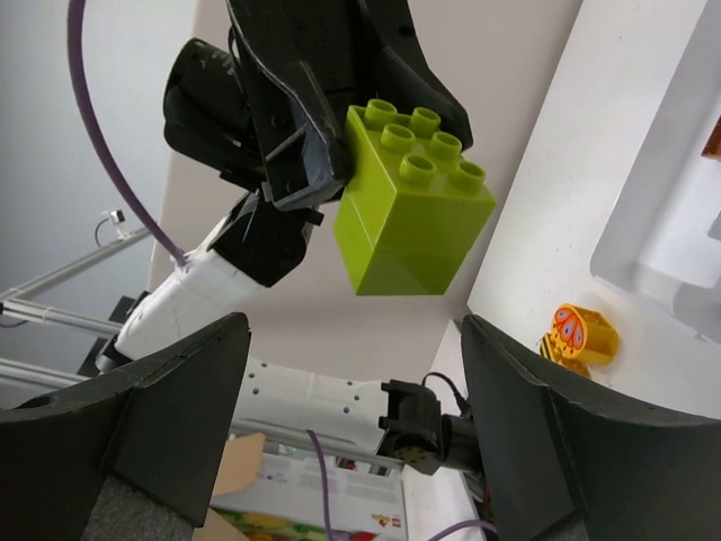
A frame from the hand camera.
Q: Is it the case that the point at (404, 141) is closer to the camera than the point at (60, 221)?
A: Yep
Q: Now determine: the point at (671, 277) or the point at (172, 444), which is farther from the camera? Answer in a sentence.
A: In terms of distance to the camera, between the point at (671, 277) and the point at (172, 444) the larger belongs to the point at (671, 277).
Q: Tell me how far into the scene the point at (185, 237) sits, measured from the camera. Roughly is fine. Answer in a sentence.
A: The estimated depth of the point at (185, 237) from the camera is 731 millimeters.
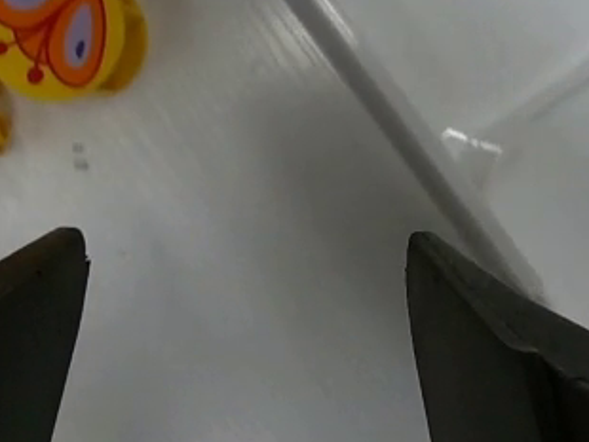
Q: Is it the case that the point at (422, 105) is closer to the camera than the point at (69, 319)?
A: Nope
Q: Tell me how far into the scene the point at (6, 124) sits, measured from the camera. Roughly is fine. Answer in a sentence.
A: The estimated depth of the point at (6, 124) from the camera is 221 millimeters.
